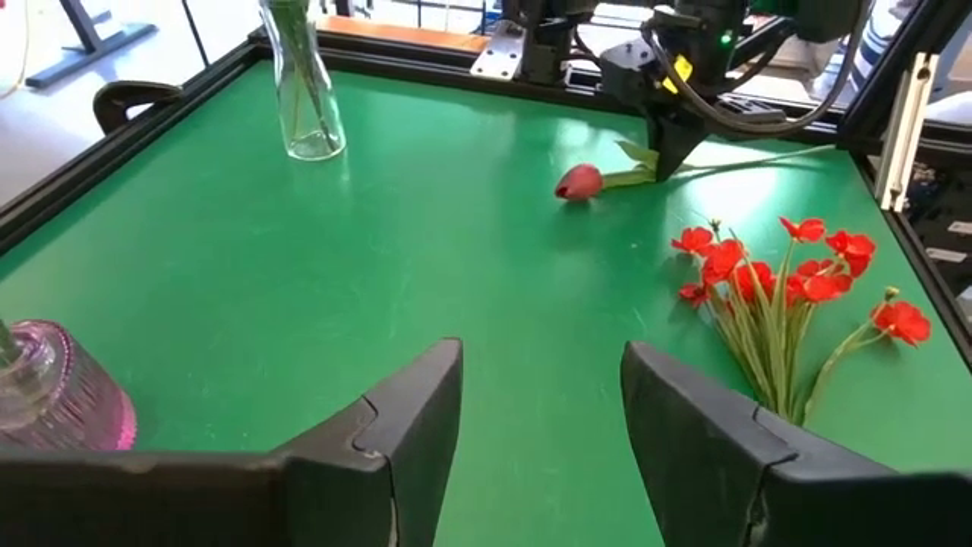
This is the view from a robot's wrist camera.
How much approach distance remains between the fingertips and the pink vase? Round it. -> 10cm
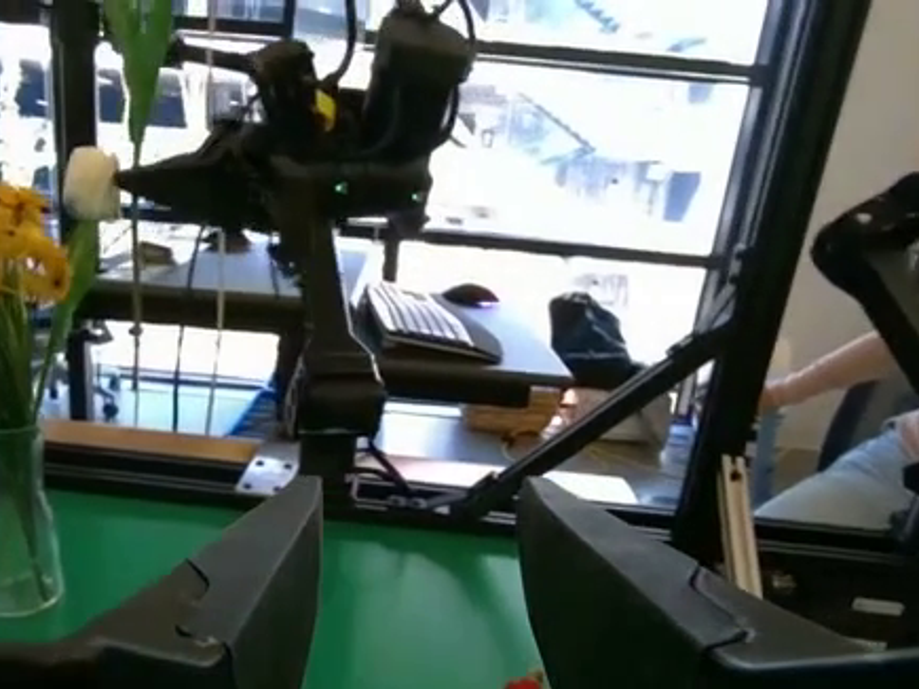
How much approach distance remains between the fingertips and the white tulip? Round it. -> 34cm
